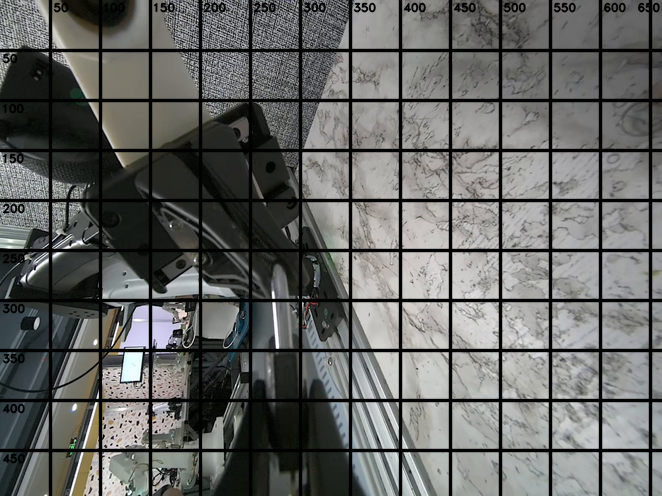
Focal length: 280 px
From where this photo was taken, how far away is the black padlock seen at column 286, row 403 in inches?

2.9

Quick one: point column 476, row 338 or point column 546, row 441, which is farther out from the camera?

point column 476, row 338

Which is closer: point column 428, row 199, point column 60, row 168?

point column 60, row 168

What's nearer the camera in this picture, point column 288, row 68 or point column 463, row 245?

point column 463, row 245

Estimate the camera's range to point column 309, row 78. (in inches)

22.9

